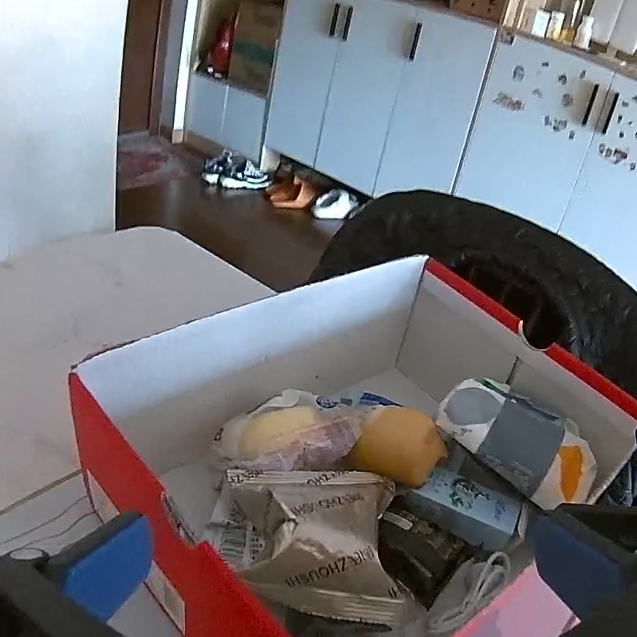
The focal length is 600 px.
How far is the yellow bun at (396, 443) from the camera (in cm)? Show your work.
Physical span ≈ 5.2 cm
Endpoints: (361, 431), (440, 459)
Span in pixels = √((440 - 361)² + (459 - 431)²) = 84 px
Depth = focal length × physical span / span in pixels = 600 × 5.2 / 84 = 37.1 cm
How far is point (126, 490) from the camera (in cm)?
25.7
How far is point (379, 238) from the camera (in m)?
0.78
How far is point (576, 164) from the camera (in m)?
1.70
